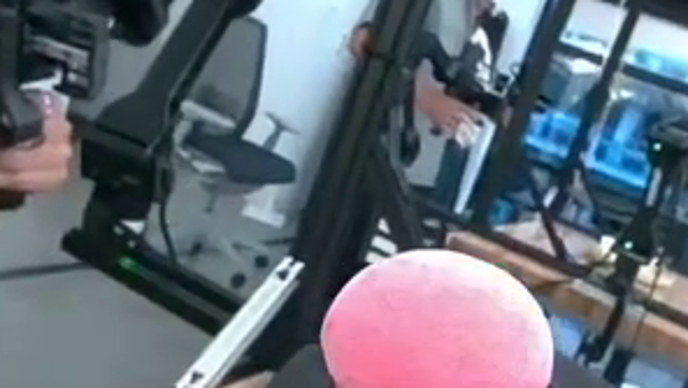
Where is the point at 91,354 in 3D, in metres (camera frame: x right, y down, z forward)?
(-0.753, 0.482, 2.264)

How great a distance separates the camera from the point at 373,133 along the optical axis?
2.132 feet

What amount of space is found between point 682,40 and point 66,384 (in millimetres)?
3571

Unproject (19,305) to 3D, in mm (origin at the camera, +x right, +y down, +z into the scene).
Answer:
(-1028, 357, 2420)

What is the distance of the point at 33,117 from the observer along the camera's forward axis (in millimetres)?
535

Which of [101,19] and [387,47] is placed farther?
[387,47]

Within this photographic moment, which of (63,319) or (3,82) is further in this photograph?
(63,319)

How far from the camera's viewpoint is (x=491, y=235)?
180.7 centimetres

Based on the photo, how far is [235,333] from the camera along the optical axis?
2.086 feet

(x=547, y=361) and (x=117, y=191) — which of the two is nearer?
(x=547, y=361)

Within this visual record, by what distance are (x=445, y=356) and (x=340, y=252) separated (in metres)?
0.587

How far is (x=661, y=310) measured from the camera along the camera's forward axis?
1540mm

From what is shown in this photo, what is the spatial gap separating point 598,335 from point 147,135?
1.102 metres

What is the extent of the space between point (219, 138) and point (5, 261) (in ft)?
3.704

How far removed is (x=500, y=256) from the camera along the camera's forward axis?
5.462 feet

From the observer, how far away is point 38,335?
225.5 centimetres

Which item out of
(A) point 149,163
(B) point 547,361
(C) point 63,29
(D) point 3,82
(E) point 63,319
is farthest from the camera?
(E) point 63,319

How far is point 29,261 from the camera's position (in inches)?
109.01

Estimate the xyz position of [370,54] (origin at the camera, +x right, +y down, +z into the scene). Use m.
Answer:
(0.023, -0.117, 0.648)

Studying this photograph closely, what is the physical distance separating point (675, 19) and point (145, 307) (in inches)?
158.93

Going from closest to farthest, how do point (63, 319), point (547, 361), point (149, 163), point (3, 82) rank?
point (547, 361) < point (3, 82) < point (149, 163) < point (63, 319)

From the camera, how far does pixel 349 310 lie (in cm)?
9.5

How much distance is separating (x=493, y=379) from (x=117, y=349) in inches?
94.78
